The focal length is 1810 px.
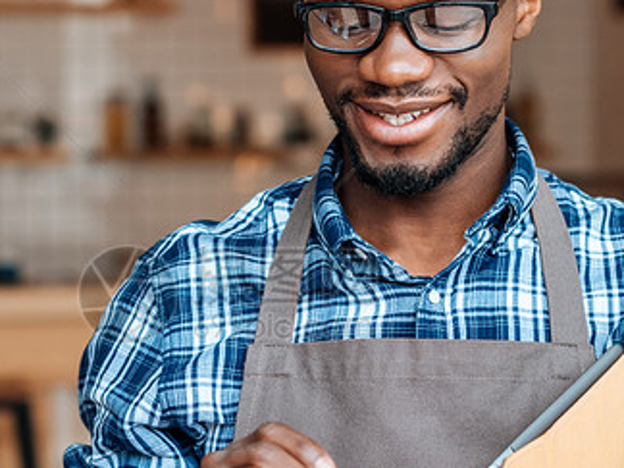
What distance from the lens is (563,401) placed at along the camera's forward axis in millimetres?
1191

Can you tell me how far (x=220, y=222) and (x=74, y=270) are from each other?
3.93m

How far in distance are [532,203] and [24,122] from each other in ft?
18.5

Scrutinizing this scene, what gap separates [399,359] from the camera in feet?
4.03

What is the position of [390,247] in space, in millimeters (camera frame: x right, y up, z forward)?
(54, -10, 1268)

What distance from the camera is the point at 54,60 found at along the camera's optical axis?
22.7ft

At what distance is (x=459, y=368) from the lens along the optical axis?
4.04 ft

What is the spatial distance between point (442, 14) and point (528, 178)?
0.15 m

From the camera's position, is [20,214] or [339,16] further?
[20,214]

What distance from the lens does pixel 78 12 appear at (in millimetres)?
6883

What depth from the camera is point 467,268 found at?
49.6 inches

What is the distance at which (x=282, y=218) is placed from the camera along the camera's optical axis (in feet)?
4.22

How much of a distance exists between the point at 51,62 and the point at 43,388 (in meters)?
2.01

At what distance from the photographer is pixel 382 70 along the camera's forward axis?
1159mm

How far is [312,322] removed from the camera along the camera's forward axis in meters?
1.26

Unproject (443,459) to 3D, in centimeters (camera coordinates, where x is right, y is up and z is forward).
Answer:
(9, -15, 123)

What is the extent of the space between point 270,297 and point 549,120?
20.3 feet

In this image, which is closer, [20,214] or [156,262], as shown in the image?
[156,262]

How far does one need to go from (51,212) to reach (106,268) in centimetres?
488

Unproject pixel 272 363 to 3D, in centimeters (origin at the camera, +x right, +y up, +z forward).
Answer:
(-3, -9, 124)

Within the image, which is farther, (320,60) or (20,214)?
(20,214)
